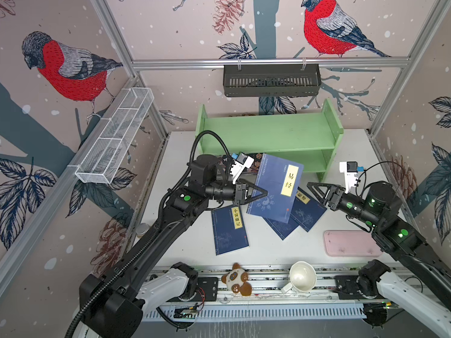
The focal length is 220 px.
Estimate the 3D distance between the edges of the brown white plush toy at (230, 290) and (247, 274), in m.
0.071
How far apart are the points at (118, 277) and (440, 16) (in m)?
1.231
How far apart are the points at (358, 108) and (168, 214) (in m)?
1.055
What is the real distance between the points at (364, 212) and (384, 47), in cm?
72.8
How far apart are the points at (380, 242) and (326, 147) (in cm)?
36.3
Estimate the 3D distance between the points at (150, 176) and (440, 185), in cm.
125.1
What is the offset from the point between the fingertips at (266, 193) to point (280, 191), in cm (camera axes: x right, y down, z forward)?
4.1, -0.7, -0.2
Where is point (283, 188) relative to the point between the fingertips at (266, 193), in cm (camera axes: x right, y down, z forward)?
5.1, -1.4, 0.2
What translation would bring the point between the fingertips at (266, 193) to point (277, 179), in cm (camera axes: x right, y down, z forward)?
3.1, -4.4, -1.2
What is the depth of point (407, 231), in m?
0.514
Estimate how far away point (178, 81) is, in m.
1.029
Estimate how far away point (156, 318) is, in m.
0.697
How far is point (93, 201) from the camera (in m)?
0.752
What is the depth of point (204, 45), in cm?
90.9
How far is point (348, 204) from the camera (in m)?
0.587
